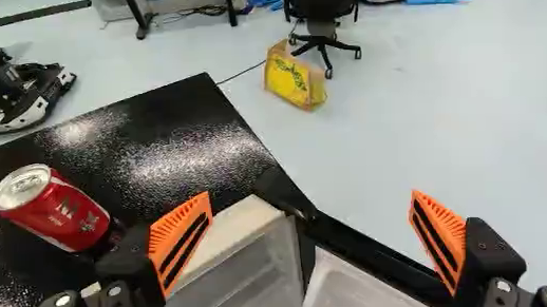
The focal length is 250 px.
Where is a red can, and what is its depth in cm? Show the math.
Pixel: (57, 209)
Edges: (36, 236), (66, 182)
Apparent size = sqrt((66 - 36)^2 + (236 - 182)^2) = 62 px
Actual size: about 6.5 cm
Distance = focal length * actual size / apparent size = 250 * 6.5 / 62 = 26.2 cm
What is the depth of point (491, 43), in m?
2.266
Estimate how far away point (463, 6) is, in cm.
283.7
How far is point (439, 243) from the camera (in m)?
0.142
